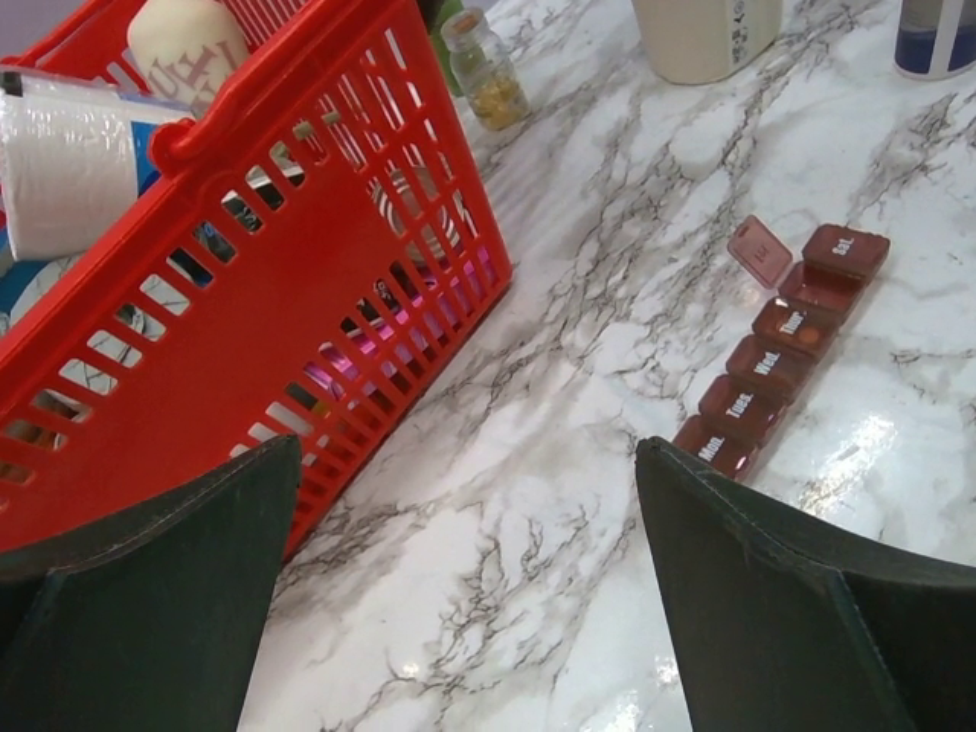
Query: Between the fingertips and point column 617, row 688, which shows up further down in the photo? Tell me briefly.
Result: In the photo, point column 617, row 688 appears further down.
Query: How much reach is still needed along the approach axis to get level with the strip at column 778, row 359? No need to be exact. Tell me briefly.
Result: Around 13 cm to go.
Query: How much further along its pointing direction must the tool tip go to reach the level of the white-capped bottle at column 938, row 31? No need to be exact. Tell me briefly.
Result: About 32 cm, forward only.
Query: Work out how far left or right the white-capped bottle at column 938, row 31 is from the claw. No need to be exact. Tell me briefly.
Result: For the white-capped bottle at column 938, row 31: 29 cm right.
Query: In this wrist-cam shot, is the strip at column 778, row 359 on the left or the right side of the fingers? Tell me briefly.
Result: Right for the strip at column 778, row 359.
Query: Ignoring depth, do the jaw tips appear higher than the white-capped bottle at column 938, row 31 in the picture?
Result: No.
